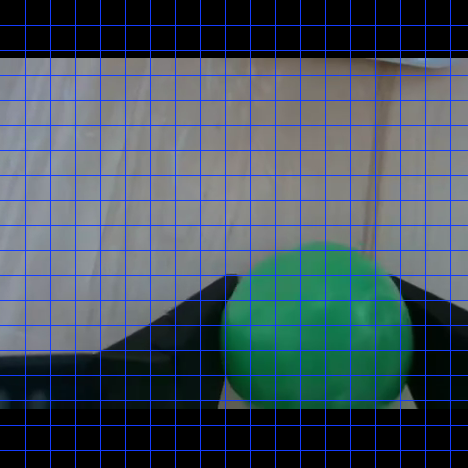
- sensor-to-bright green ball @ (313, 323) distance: 2.8 in
